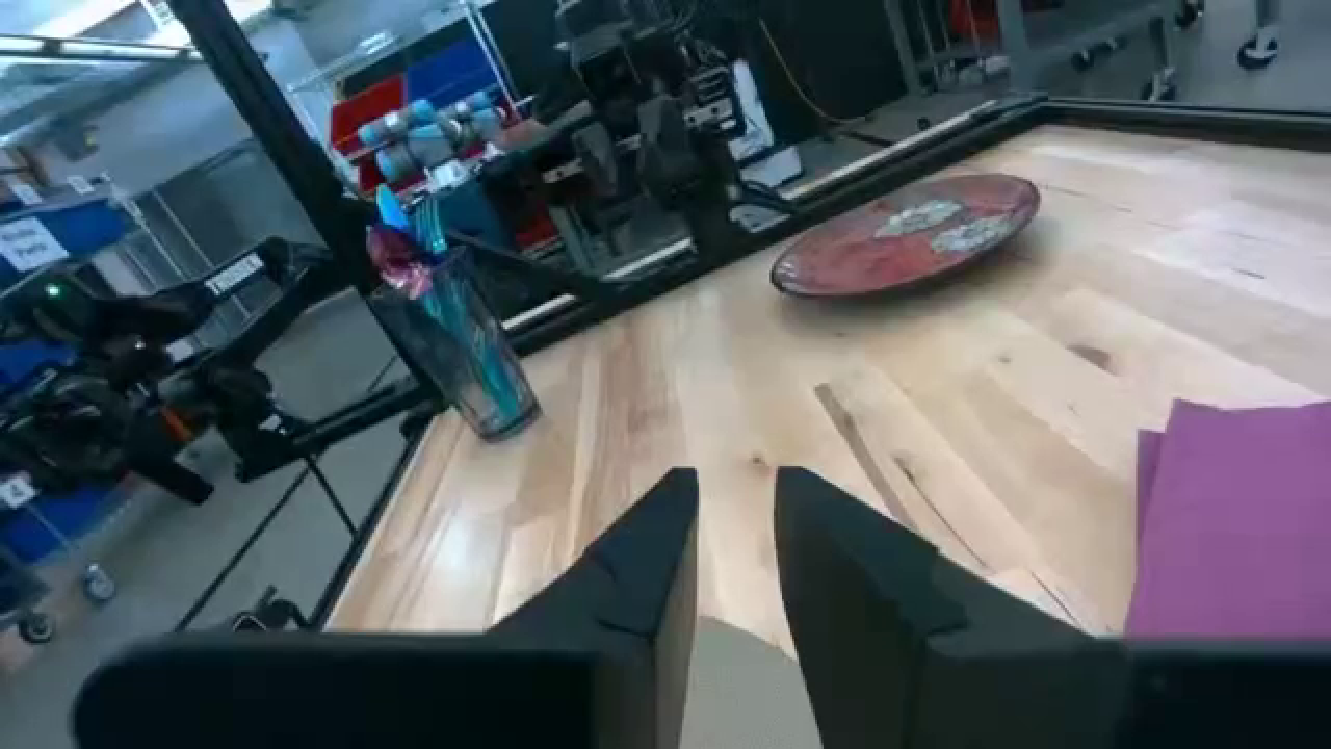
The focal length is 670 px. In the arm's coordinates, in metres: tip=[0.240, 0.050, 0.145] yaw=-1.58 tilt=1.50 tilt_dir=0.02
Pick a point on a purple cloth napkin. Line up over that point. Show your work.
Purple cloth napkin: pixel (1236, 498)
Where the gripper would land: below the picture
Gap right in the picture ≈ 0.140 m
Gap up in the picture ≈ 0.102 m
Picture right, in the arm's axes = (cos(yaw), sin(yaw)) = (cos(-1.58), sin(-1.58)) = (-0.009, -1.000)
Picture up, in the arm's axes = (-sin(yaw), cos(yaw)) = (1.000, -0.009)
Move = gap right * picture right + gap up * picture up = 0.140 * (-0.009, -1.000) + 0.102 * (1.000, -0.009) = (0.101, -0.141) m
Target = tip + move = (0.240, 0.050) + (0.101, -0.141) = (0.341, -0.091) m
Length of the move = sqrt(0.101^2 + (-0.141)^2) = 0.173 m
Lined up before the move (within 0.02 m)? 0.173 >= 0.02, so no
